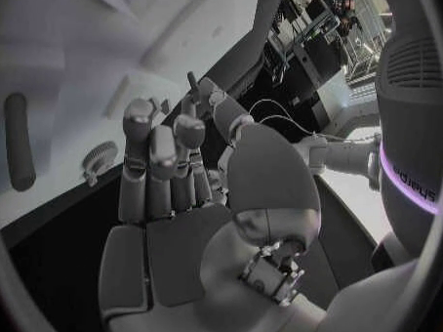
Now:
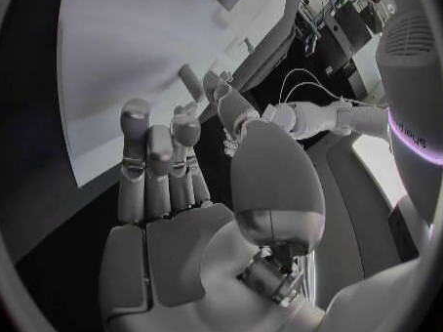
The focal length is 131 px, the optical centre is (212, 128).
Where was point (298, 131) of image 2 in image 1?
hidden
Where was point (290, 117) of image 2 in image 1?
hidden
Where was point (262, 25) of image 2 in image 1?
[219, 32]
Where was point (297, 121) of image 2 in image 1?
hidden
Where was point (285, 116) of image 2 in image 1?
hidden
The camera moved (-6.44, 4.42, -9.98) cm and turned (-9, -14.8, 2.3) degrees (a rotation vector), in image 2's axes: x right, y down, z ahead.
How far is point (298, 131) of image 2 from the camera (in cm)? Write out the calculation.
Same point in image 1: hidden, so can't triangulate
Estimated depth ≈ 40.6 cm
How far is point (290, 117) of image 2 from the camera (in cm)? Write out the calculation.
Same point in image 1: hidden, so can't triangulate
Estimated depth ≈ 39.2 cm
